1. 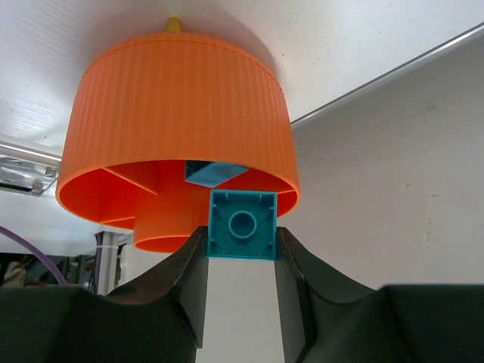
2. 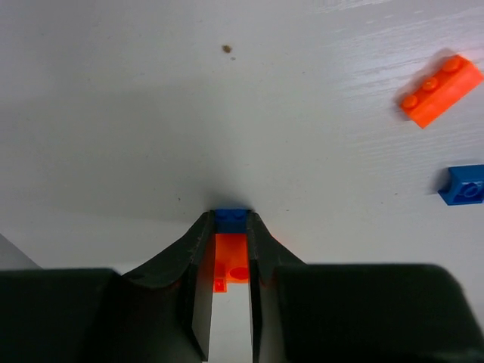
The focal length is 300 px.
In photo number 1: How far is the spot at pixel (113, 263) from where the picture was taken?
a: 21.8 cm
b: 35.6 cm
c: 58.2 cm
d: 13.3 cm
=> c
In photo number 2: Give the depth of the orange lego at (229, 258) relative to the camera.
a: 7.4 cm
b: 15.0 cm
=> b
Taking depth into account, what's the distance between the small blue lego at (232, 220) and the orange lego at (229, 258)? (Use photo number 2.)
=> 2.2 cm
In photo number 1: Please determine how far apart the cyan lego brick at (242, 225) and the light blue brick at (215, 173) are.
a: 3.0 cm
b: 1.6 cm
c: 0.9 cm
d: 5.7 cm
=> a
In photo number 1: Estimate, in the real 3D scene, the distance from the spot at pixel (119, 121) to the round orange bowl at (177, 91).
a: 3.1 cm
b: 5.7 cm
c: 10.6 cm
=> a
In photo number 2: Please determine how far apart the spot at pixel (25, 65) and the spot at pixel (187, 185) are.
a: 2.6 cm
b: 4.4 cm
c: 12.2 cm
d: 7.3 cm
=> d
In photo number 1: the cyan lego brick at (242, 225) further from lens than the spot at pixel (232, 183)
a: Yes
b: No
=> b
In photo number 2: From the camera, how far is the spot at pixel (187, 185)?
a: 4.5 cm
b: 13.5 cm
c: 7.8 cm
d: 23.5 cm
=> b
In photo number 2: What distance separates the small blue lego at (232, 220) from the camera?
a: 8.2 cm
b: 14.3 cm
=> b
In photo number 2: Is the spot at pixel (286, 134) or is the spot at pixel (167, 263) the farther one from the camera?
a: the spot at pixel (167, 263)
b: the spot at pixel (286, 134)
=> b
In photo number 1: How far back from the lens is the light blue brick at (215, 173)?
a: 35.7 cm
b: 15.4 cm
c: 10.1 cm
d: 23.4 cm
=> b
